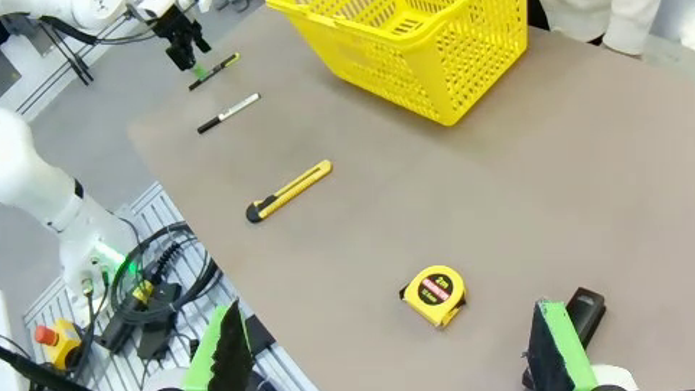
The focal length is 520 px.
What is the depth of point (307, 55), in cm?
97.5
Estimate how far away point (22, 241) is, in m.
2.687
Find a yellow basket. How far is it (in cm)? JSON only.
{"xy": [408, 5], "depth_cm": 91.5}
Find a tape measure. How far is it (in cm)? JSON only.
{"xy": [434, 293], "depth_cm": 53.5}
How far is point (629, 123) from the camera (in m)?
0.606
